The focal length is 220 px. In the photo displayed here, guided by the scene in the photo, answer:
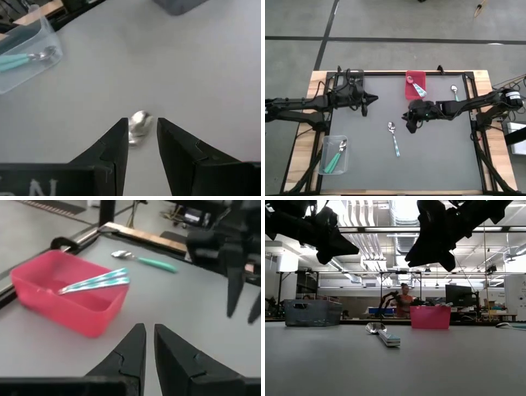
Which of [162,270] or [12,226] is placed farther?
[12,226]

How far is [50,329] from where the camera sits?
363 mm

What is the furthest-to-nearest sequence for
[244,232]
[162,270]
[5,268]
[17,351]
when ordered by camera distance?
[5,268] > [162,270] > [17,351] > [244,232]

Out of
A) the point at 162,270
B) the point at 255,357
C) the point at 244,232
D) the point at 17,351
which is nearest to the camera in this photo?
the point at 244,232

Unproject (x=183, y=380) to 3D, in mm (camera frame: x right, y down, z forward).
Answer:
(16, 24, 63)

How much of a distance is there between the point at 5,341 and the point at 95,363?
0.142 m

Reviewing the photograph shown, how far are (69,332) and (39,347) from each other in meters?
0.054

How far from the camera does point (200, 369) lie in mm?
62

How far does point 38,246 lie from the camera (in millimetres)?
2402

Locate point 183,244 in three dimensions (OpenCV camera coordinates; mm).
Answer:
(189, -189, 762)

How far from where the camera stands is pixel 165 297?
1.632 feet

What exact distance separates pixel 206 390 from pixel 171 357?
0.023 metres

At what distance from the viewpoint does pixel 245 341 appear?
0.425m

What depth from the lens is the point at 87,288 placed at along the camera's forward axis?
15.47 inches

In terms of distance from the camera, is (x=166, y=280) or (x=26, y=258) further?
(x=26, y=258)

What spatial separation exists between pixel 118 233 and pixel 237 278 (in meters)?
0.555

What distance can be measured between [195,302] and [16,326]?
372 mm

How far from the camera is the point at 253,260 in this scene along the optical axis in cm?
25.6

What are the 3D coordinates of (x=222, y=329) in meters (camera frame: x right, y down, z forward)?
(0.189, 0.064, 0.444)

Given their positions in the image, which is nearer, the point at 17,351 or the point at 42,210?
the point at 17,351

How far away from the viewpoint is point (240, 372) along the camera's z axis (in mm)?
362

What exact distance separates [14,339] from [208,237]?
0.321m

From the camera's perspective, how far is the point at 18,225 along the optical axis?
107.68 inches
